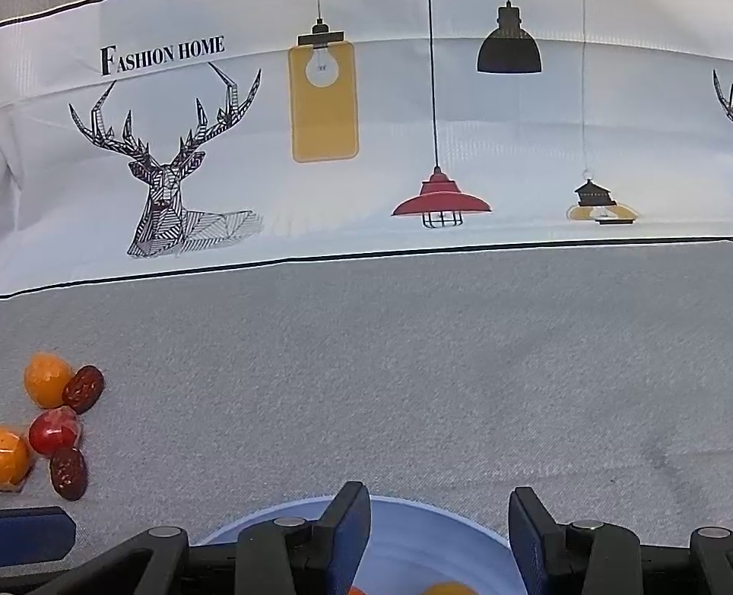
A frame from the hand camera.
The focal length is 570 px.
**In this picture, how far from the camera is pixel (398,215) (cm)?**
47.0 centimetres

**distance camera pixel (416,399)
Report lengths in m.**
0.314 metres

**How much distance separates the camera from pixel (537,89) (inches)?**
18.5 inches

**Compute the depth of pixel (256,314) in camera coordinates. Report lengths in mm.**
389 millimetres

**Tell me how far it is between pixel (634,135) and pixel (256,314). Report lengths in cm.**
37.2 centimetres

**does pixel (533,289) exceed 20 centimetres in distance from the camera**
yes

